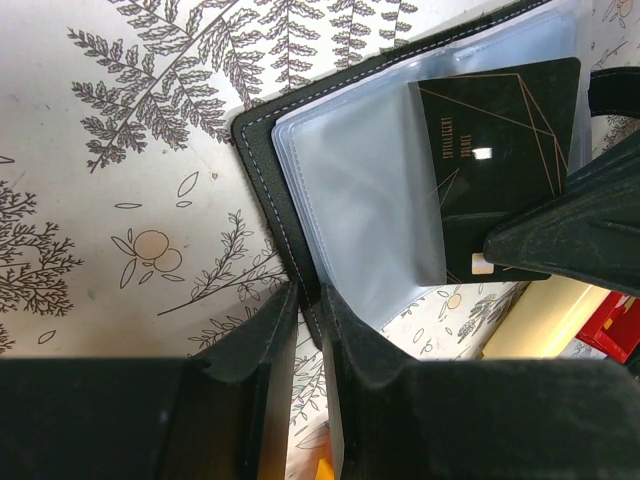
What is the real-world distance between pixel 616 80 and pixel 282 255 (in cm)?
16.5

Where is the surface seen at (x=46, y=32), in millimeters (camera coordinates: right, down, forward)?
(-62, -49, 91)

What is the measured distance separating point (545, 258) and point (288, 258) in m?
0.097

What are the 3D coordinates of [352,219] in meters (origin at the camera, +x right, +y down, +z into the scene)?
(0.015, -0.009, 0.144)

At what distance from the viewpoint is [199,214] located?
12.4 centimetres

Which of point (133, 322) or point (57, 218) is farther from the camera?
point (133, 322)

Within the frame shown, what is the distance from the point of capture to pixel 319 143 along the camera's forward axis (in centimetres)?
12.7

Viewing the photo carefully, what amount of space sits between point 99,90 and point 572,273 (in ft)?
0.544

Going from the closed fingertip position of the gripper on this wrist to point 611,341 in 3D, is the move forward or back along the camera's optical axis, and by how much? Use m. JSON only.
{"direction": "forward", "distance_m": 0.074}

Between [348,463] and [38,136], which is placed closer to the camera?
[348,463]

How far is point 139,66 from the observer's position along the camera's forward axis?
0.333 ft

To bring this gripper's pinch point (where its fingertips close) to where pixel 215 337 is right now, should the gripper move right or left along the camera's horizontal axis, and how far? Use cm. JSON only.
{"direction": "left", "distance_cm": 3.4}

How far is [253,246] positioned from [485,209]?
0.091 m

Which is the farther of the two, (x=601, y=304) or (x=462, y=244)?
(x=601, y=304)

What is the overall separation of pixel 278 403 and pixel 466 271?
11.5 cm

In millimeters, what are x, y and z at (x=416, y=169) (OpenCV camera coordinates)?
(40, -28, 150)

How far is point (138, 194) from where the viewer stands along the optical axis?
0.372 ft

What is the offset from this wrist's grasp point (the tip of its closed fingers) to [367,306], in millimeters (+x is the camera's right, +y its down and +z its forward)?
(25, 8, 13)

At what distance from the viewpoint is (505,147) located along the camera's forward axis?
13.9 cm

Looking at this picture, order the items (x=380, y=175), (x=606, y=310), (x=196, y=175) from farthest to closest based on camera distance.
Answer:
(x=606, y=310), (x=380, y=175), (x=196, y=175)

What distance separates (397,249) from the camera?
0.159 m

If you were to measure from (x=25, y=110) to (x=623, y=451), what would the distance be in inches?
4.87

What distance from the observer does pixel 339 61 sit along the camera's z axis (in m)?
0.126

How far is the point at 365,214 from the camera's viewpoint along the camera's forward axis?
146mm

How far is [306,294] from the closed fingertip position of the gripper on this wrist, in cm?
0.3

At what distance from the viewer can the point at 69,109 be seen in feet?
0.322

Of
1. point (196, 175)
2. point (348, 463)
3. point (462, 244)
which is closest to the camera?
point (348, 463)
